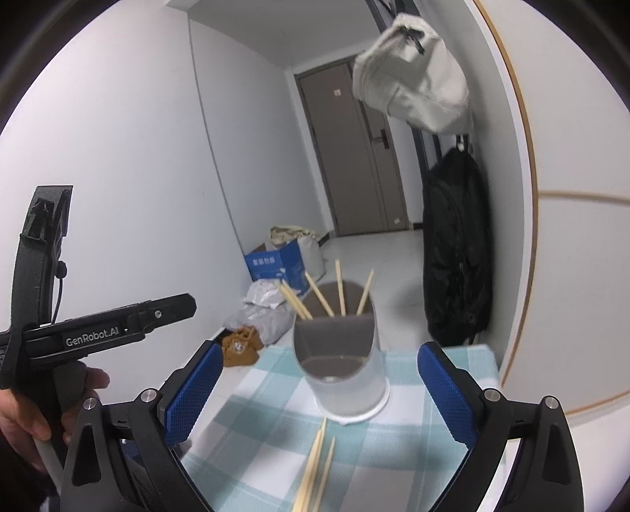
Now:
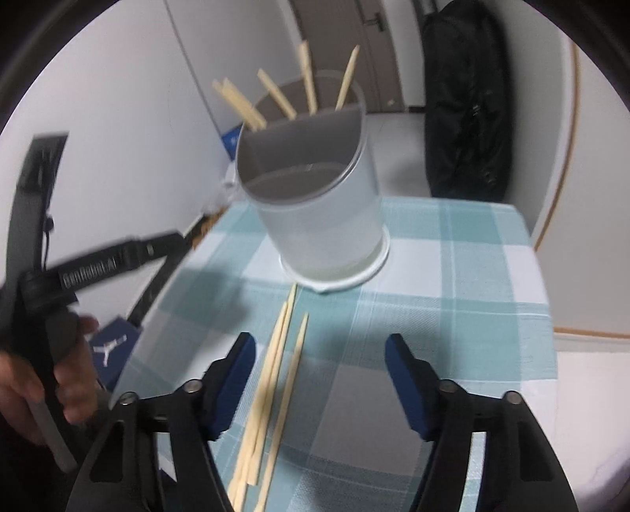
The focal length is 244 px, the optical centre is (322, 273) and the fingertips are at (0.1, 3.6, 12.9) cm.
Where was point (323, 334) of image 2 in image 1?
[345, 450]
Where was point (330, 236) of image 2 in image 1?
[352, 395]
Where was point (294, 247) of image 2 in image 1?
[329, 400]
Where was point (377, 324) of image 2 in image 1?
[379, 444]
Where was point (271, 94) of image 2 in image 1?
[313, 292]
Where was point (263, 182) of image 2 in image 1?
[311, 362]
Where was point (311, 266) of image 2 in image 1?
[338, 410]
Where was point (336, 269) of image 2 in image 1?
[354, 411]
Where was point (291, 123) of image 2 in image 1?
[329, 321]
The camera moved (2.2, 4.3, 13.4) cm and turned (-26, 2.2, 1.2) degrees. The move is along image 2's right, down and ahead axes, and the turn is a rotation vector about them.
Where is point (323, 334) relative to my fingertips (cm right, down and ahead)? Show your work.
Same point in image 1: (345, 450)
Lens distortion: too large to triangulate
Depth ≈ 20.2 cm
Right of the camera ≈ 0.0 cm
Down from the camera ≈ 5.2 cm
From the fingertips = (right, down, depth) − fingertips = (0.0, 5.2, 20.2) − (0.1, 3.6, 12.9) = (-0.1, 1.6, 7.3) cm
Between the fingers? no
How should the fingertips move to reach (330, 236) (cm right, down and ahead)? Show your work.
Same point in image 1: (352, 395)
Lens distortion: too large to triangulate
Depth ≈ 17.8 cm
Right of the camera = (x − centre x) × depth / focal length = (330 − 322) × 17.8 / 244 = 0.6 cm
Down from the camera = (y − centre y) × depth / focal length = (236 − 273) × 17.8 / 244 = -2.7 cm
From the fingertips = (right, down, depth) − fingertips = (0.6, -2.7, 17.8) − (0.1, 3.6, 12.9) = (0.5, -6.3, 4.9) cm
Between the fingers? no
